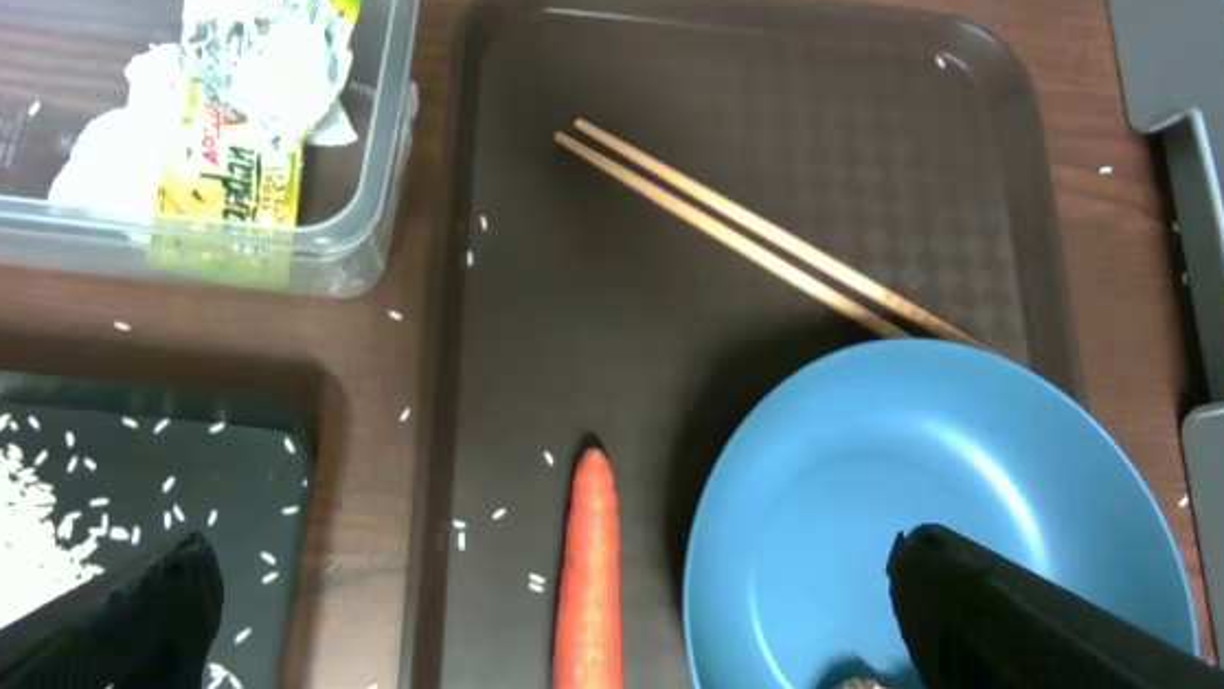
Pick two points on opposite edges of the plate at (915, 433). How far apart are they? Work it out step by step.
Physical span ≈ 18.5 cm
Edge pixels: (689, 545), (1143, 482)
Span in the image = √((1143 − 689)² + (545 − 482)²) = 458 px
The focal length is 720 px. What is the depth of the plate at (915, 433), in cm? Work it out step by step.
Distance from the camera = focal length × physical span ÷ span in the image = 720 × 18.5 ÷ 458 = 29.1 cm
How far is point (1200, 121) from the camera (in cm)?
35.0
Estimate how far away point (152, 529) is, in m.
0.280
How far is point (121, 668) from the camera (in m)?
0.076
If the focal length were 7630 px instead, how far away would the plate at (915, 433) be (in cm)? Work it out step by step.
Distance from the camera = focal length × physical span ÷ span in the image = 7630 × 18.5 ÷ 458 = 308.2 cm
